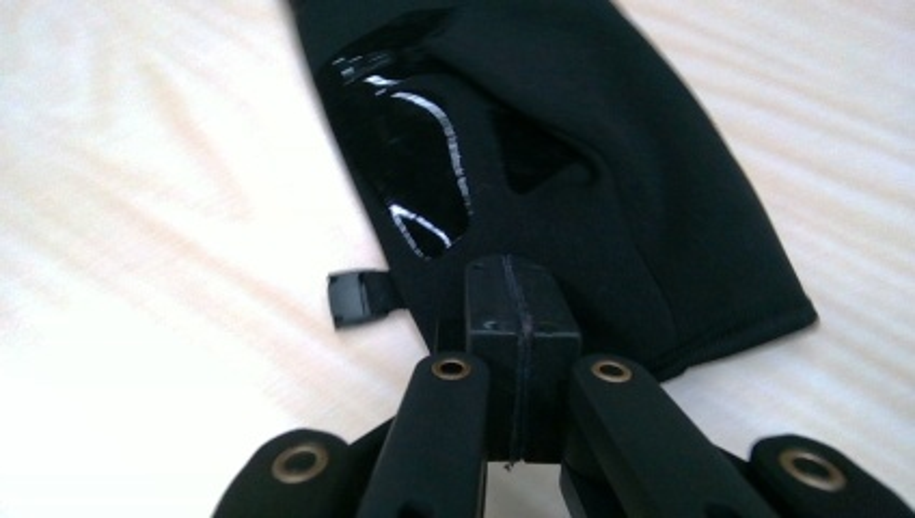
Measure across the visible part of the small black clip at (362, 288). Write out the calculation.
Actual size ≈ 1.3 cm
Opposite edges: (359, 270), (369, 319)
Size in pixels = √((369 - 359)² + (319 - 270)²) = 50 px
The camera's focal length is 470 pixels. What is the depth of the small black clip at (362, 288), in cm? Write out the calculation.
Distance = focal length · actual size / size in pixels = 470 · 1.3 / 50 = 12.2 cm
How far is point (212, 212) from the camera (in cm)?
13.0
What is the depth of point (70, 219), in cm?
13.0
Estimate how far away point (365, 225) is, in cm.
11.8
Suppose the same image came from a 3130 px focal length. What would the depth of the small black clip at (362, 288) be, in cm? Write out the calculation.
Distance = focal length · actual size / size in pixels = 3130 · 1.3 / 50 = 81.4 cm
